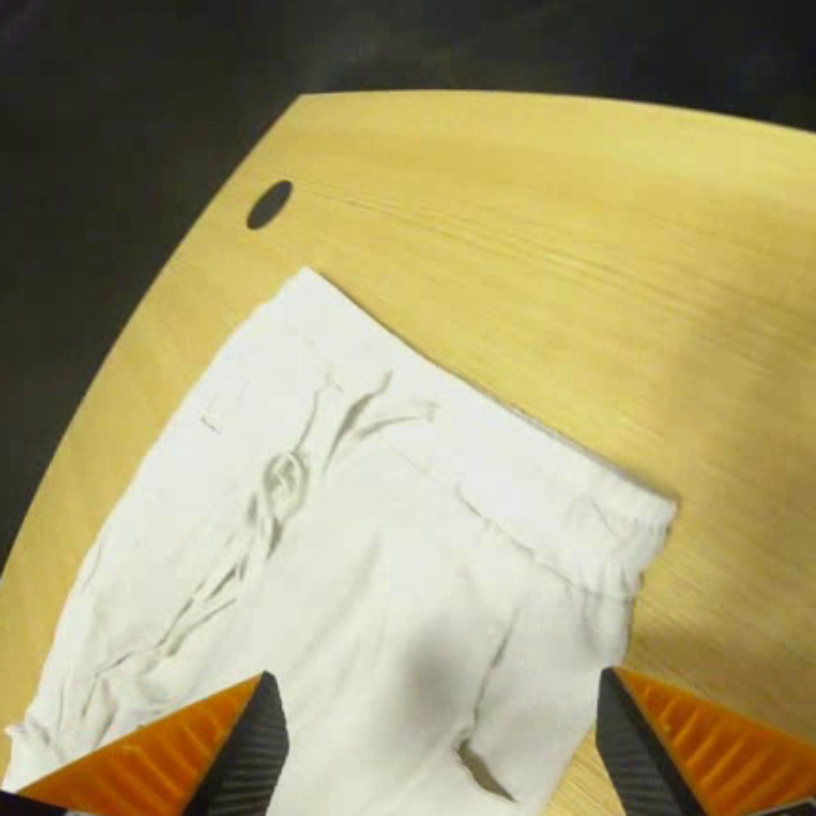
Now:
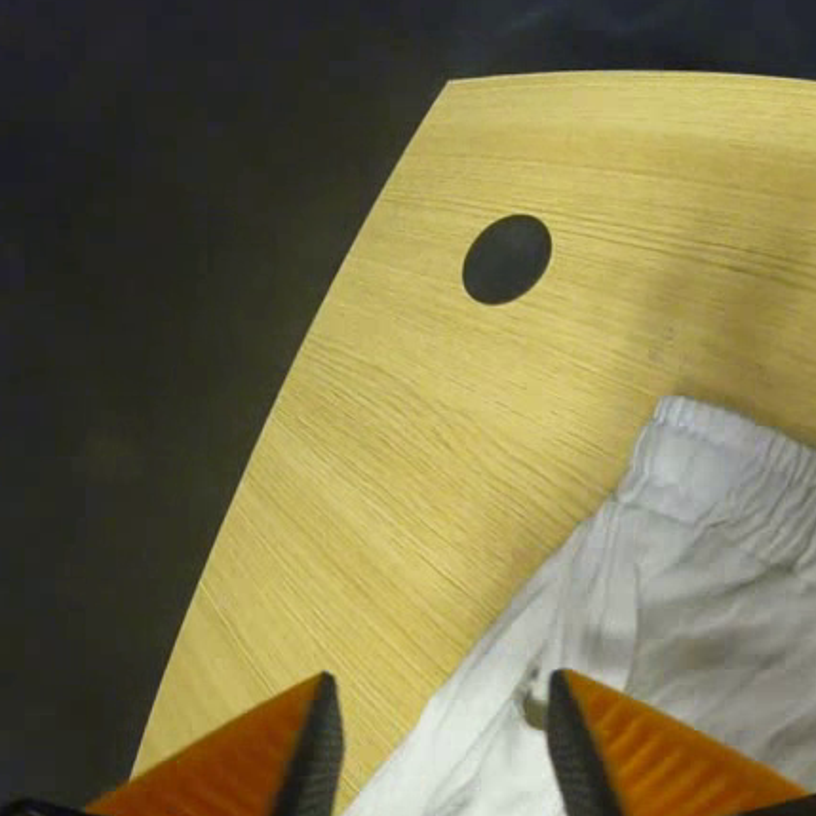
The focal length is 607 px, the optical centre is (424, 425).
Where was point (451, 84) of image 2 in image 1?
[301, 98]
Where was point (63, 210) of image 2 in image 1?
[33, 161]
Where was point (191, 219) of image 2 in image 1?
[107, 175]
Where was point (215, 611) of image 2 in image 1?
[76, 437]
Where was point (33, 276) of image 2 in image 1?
[9, 197]
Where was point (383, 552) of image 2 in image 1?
[164, 373]
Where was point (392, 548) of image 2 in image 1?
[169, 370]
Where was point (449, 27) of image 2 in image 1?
[302, 59]
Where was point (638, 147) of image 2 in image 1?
[357, 136]
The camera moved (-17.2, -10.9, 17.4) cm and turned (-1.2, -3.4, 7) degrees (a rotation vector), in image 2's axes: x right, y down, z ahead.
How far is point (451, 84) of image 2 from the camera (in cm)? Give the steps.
Match in image 1: (301, 98)
Lens distortion: too large to triangulate
Depth ~ 39.6 cm
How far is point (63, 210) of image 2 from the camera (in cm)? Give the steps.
Match in image 1: (33, 161)
Lens distortion: too large to triangulate
Depth ~ 26.2 cm
